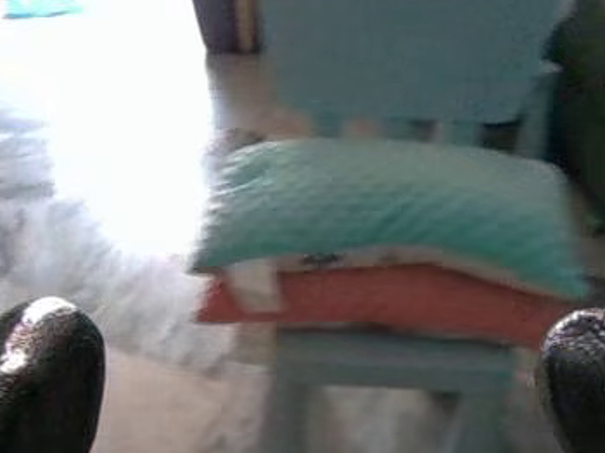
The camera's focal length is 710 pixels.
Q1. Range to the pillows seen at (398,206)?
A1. It's roughly 79.1 cm from the lens.

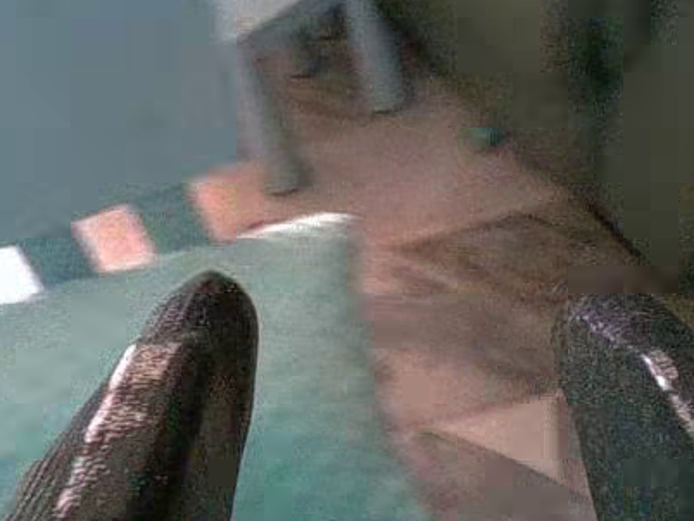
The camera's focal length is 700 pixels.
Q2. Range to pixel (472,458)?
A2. It's roughly 82.7 cm from the lens.

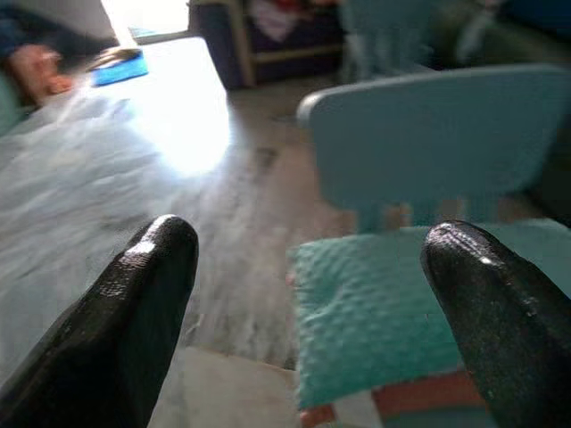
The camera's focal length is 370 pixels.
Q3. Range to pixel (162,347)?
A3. It's roughly 8.0 cm from the lens.

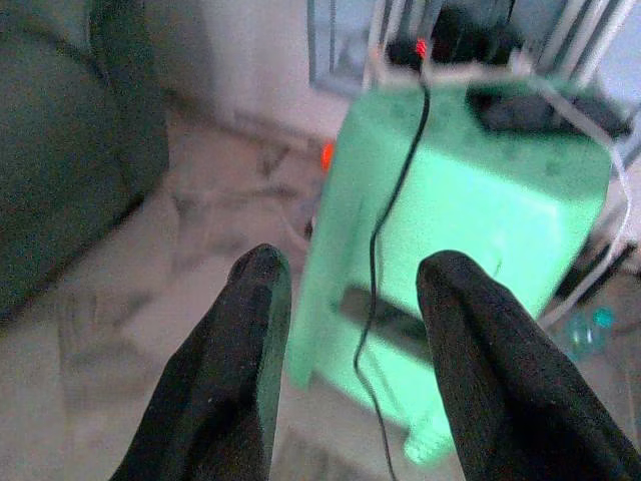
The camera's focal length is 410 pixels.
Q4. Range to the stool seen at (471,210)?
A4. It's roughly 39.0 cm from the lens.

